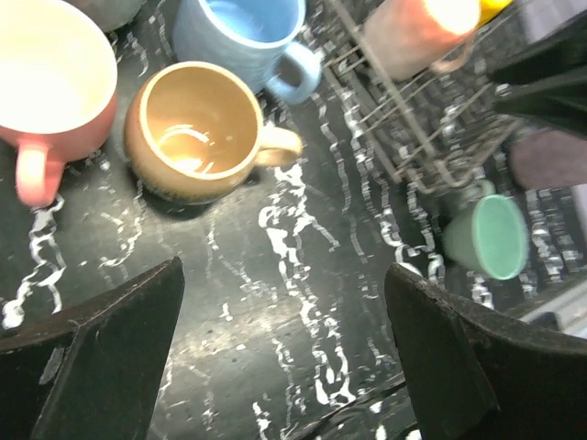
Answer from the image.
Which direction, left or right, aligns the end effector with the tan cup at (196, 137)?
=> Left
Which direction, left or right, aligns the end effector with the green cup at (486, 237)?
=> Right
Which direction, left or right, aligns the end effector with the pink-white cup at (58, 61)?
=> Left
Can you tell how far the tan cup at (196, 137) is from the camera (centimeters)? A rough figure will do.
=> 32 cm
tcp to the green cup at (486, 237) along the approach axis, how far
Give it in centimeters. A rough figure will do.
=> 19 cm
